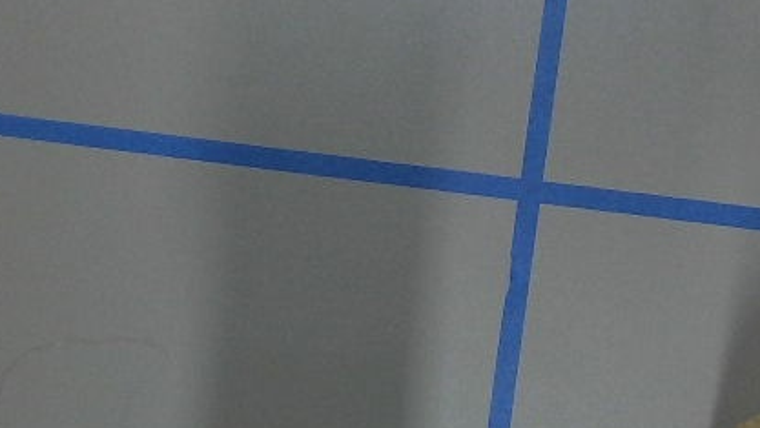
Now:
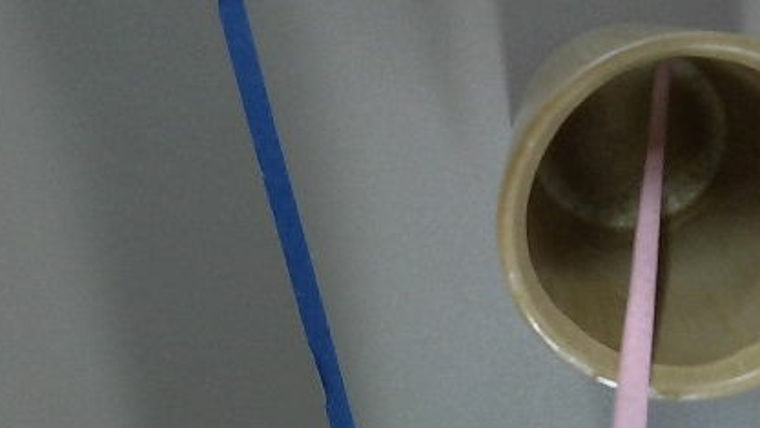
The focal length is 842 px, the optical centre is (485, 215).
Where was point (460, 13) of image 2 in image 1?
[690, 361]
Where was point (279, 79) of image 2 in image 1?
[531, 362]
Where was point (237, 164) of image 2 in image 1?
[469, 417]
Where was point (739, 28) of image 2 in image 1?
out of view
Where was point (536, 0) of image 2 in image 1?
[752, 372]
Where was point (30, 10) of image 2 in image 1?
[357, 244]
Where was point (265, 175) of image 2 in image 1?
out of view
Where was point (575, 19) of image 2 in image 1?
out of view
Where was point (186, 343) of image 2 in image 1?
out of view
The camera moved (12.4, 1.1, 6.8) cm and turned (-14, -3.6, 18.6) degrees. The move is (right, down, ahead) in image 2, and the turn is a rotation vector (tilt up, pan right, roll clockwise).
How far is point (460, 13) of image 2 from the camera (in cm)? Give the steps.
In image 1: (690, 361)
Lens distortion: small
With the camera's turn undone = (690, 361) rotated by (14, 3.6, -18.6) degrees = (749, 75)
Disparity in x = 749 - 460 = 289 px
Pixels from centre = 749 - 485 = 264 px
Depth = (focal length * move right - pixels from centre * move ahead) / disparity = (842 * 12.4 - 264 * 6.8) / 289 = (10440.8 - 1795.2) / 289 = 8645.6 / 289 = 29.9 cm
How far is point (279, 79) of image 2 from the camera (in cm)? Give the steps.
In image 1: (531, 362)
Lens distortion: small
With the camera's turn undone = (531, 362) rotated by (14, 3.6, -18.6) degrees = (594, 128)
Disparity in x = 594 - 279 = 315 px
Pixels from centre = 594 - 485 = 109 px
Depth = (focal length * move right - pixels from centre * move ahead) / disparity = (842 * 12.4 - 109 * 6.8) / 315 = (10440.8 - 741.2) / 315 = 9699.6 / 315 = 30.8 cm
